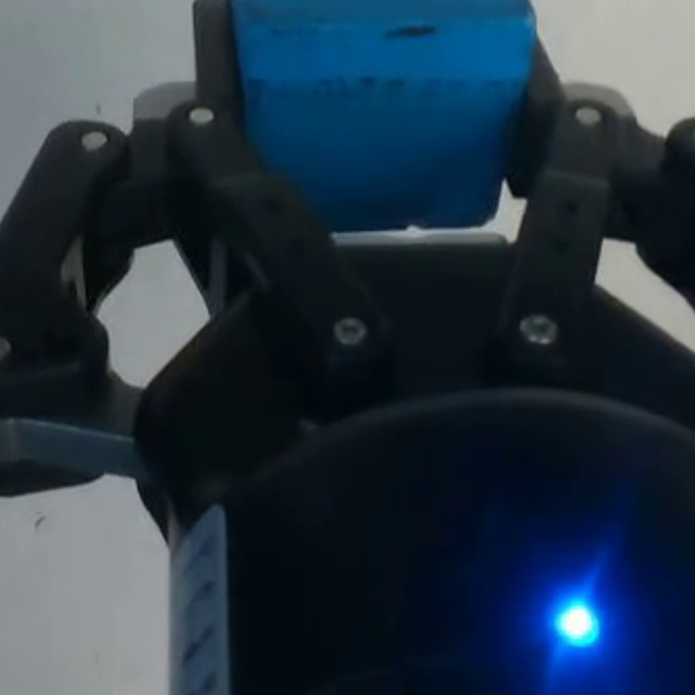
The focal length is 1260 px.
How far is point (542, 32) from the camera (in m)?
0.484
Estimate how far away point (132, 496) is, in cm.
63.5
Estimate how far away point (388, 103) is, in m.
0.194
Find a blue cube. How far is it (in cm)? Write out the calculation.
Pixel: (400, 152)
Endpoints: (240, 59), (534, 49)
Size in pixels = √((534 − 240)² + (59 − 49)²) = 294 px
Physical size ≈ 4.4 cm
Distance from the camera = focal length × physical size ÷ size in pixels = 1260 × 4.4 ÷ 294 = 18.9 cm
